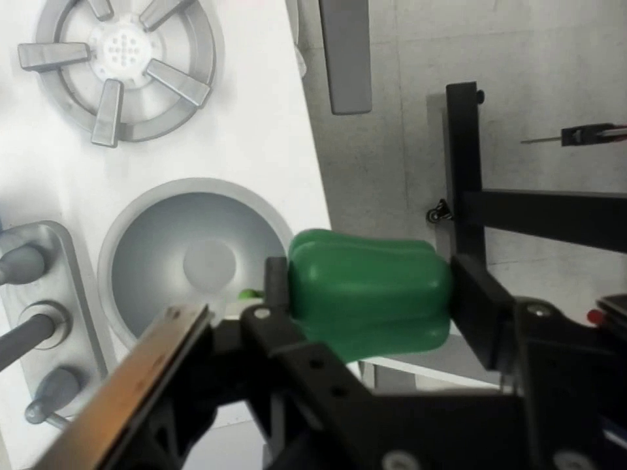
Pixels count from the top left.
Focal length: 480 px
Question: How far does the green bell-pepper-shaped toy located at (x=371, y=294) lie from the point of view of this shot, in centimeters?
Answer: 14.3 cm

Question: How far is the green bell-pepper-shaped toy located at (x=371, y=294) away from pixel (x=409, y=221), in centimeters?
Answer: 119.4 cm

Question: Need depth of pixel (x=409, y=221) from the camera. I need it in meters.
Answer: 1.312 m

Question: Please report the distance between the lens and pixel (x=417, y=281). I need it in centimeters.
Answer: 14.9 cm

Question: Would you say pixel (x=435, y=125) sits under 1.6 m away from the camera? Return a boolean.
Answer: true

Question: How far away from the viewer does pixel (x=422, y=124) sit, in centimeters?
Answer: 127.9 cm

